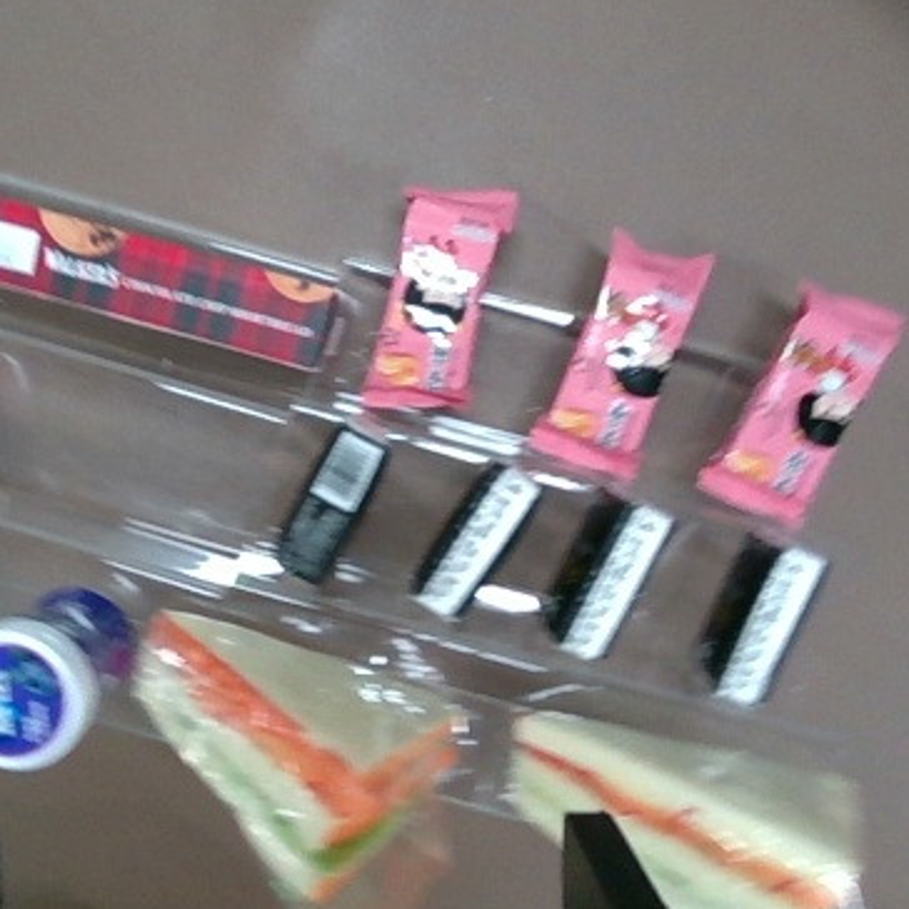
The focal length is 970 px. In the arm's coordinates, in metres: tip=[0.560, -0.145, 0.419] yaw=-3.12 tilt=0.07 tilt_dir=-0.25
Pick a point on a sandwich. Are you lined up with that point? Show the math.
Sandwich: pixel (320, 747)
Spot straight below the gripper: (383, 507)
Gap right in the picture ≈ -0.016 m
Gap up in the picture ≈ -0.060 m
Picture right, in the arm's axes = (cos(yaw), sin(yaw)) = (cos(-3.12), sin(-3.12)) = (-1.000, -0.022)
Picture up, in the arm's axes = (-sin(yaw), cos(yaw)) = (0.022, -1.000)
Move = gap right * picture right + gap up * picture up = -0.016 * (-1.000, -0.022) + (-0.060) * (0.022, -1.000) = (0.015, 0.060) m
Goal = tip + move = (0.560, -0.145) + (0.015, 0.060) = (0.575, -0.085) m
Distance to move = sqrt(0.015^2 + 0.060^2) = 0.062 m
Lined up (within 0.02 m)? 0.062 >= 0.02, so no
